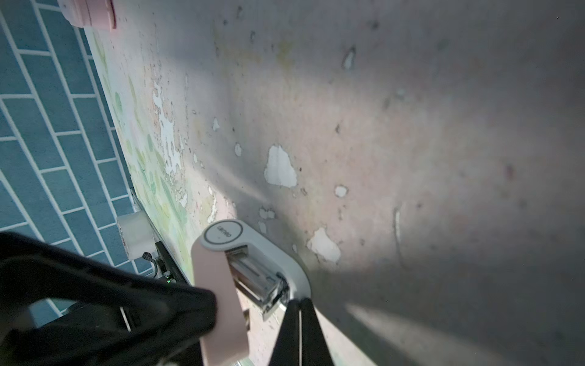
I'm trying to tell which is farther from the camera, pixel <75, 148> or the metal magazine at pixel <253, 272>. Pixel <75, 148>.
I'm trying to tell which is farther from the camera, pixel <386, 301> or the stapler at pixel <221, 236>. The stapler at pixel <221, 236>.
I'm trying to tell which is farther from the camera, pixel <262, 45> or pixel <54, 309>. Pixel <54, 309>.
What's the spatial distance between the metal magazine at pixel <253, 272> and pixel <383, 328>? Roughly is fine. 59mm.
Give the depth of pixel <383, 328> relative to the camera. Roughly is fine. 74mm.
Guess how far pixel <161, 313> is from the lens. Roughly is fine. 68mm.
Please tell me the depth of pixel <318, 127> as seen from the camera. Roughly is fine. 68mm.
